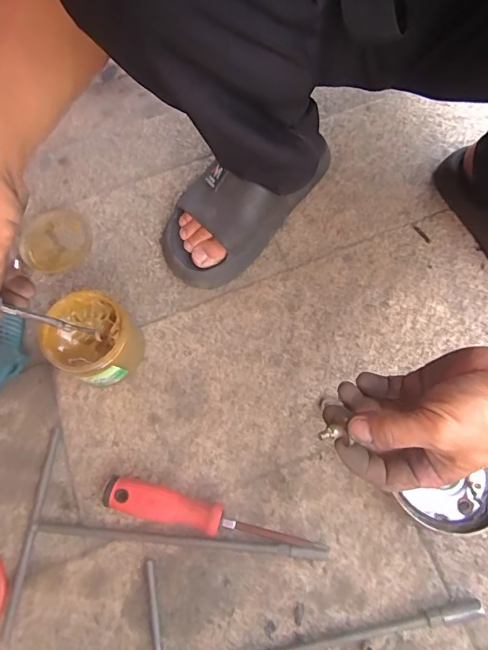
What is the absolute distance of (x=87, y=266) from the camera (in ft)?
1.746

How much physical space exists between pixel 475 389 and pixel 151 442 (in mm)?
318

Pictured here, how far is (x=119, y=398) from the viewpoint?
0.477 meters

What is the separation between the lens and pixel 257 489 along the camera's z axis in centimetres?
43.6

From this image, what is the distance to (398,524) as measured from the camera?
1.374 ft

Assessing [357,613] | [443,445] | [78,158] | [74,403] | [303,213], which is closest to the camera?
[443,445]

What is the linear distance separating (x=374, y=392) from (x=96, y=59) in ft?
1.102

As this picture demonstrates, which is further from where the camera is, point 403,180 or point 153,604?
point 403,180

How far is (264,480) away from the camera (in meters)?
0.439

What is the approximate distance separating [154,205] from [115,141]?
0.126m

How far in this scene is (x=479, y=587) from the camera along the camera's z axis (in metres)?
0.395

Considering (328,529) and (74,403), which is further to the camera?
(74,403)

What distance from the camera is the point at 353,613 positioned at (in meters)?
0.395

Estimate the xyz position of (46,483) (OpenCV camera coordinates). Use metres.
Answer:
(-0.194, 0.155, 0.444)

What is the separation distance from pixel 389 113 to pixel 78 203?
0.438 meters

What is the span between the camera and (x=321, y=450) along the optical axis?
44.6cm

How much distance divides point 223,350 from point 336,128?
1.134 ft

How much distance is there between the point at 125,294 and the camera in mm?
520

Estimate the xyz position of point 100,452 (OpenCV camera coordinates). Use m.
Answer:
(-0.147, 0.129, 0.458)

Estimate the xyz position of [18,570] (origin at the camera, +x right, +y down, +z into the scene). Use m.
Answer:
(-0.205, 0.224, 0.417)

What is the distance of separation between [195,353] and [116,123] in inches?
14.30

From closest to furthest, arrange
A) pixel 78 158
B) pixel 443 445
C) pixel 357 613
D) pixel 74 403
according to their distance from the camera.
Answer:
pixel 443 445
pixel 357 613
pixel 74 403
pixel 78 158
